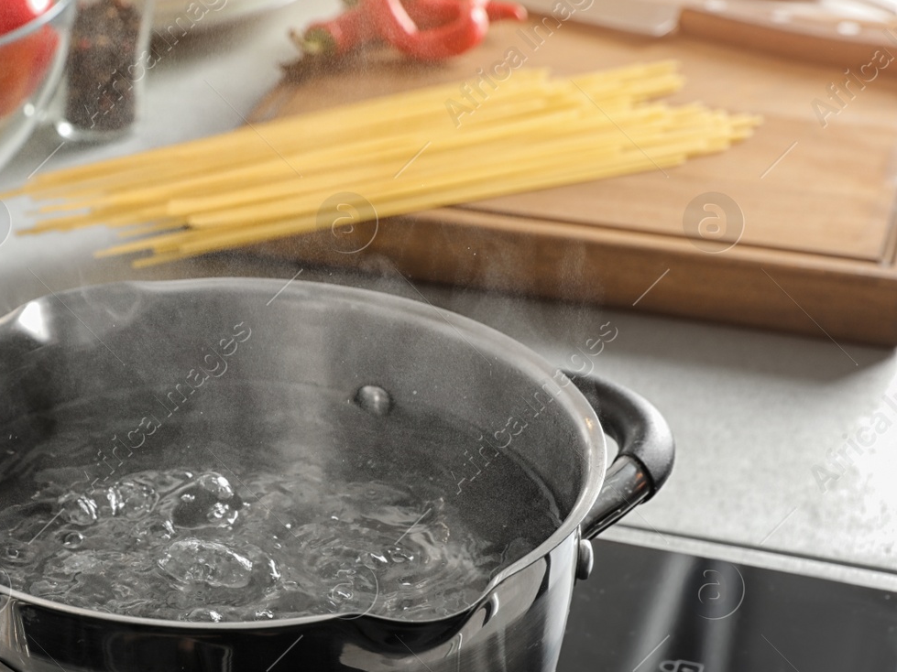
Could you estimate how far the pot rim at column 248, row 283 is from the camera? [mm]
620 millimeters
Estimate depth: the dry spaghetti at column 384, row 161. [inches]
31.4 inches
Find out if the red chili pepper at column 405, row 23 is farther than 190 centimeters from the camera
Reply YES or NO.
NO
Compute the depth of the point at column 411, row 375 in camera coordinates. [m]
0.617 meters
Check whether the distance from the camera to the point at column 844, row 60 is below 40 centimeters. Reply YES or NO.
NO
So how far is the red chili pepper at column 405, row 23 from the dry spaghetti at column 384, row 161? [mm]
107 millimeters
